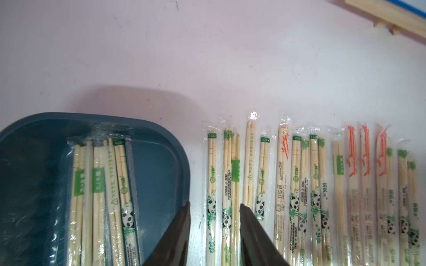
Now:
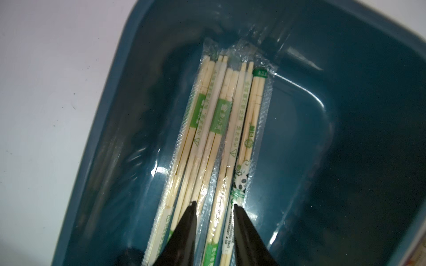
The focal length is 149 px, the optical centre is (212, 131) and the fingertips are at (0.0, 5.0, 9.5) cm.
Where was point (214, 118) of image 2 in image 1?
[93, 183]
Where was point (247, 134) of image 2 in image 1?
[120, 184]
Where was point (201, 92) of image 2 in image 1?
[77, 169]
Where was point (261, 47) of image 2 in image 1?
[111, 129]
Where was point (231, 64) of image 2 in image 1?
[96, 144]
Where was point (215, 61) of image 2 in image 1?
[83, 145]
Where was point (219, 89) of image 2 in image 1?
[90, 163]
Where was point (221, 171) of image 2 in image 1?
[110, 218]
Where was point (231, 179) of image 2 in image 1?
[120, 221]
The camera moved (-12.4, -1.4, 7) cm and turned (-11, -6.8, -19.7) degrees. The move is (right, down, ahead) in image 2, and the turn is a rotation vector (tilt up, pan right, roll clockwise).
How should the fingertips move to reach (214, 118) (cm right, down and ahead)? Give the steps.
Match in image 1: (93, 183)
Lens distortion: small
Corrected for the turn = (93, 183) rotated by (11, 6.8, 19.7) degrees = (117, 115)
Disparity in x = 117 - 214 = -97 px
Pixels from centre = 117 - 212 = -95 px
Depth = (focal length * move right - pixels from centre * move ahead) / disparity = (149 * (-12.4) - (-95) * 7) / (-97) = (-1847.6 - (-665)) / (-97) = -1182.6 / (-97) = 12.2 cm
Right of the camera = (x - centre x) * depth / focal length = (214 - 212) * 12.2 / 149 = 0.2 cm
Down from the camera = (y - centre y) * depth / focal length = (118 - 131) * 12.2 / 149 = -1.1 cm
Offset = (right, down, depth) - fingertips = (0.2, -1.1, 12.2) - (0.0, 5.0, 9.5) = (0.2, -6.1, 2.7) cm
Between the fingers? no
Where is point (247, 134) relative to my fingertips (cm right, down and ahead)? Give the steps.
Match in image 1: (120, 184)
Lens distortion: small
Corrected for the turn = (120, 184) rotated by (11, 6.8, 19.7) degrees = (138, 124)
Disparity in x = 138 - 247 = -109 px
Pixels from centre = 138 - 212 = -74 px
Depth = (focal length * move right - pixels from centre * move ahead) / disparity = (149 * (-12.4) - (-74) * 7) / (-109) = (-1847.6 - (-518)) / (-109) = -1329.6 / (-109) = 12.2 cm
Right of the camera = (x - centre x) * depth / focal length = (247 - 212) * 12.2 / 149 = 2.9 cm
Down from the camera = (y - centre y) * depth / focal length = (134 - 131) * 12.2 / 149 = 0.2 cm
Offset = (right, down, depth) - fingertips = (2.9, 0.2, 12.2) - (0.0, 5.0, 9.5) = (2.9, -4.8, 2.7) cm
Between the fingers? no
